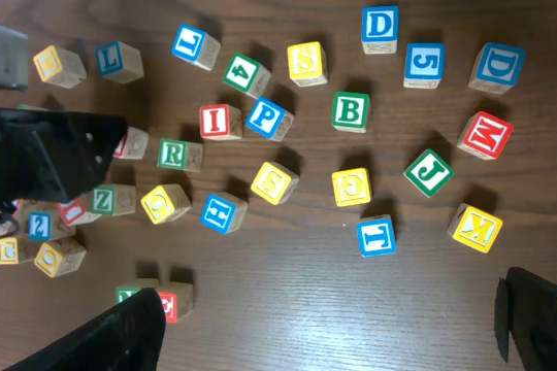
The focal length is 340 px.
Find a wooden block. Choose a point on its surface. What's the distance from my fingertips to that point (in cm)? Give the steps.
Where the fingertips would meet: at (321, 306), depth ≈ 9.5 cm
Wooden block: at (117, 56), depth ≈ 33.7 cm
Ahead = object depth - fingertip depth = 33.7 - 9.5 = 24.2 cm
Right of the fingertips ≈ -20.8 cm
Down from the fingertips ≈ -16.5 cm
Straight-line distance = √(ahead² + right² + down²) = √(24.2² + (-20.8)² + (-16.5)²) = 35.9 cm
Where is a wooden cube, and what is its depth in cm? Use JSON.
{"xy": [58, 62], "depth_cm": 35.1}
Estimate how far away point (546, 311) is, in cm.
7.5
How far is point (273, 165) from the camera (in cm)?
30.8
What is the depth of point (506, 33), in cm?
29.0
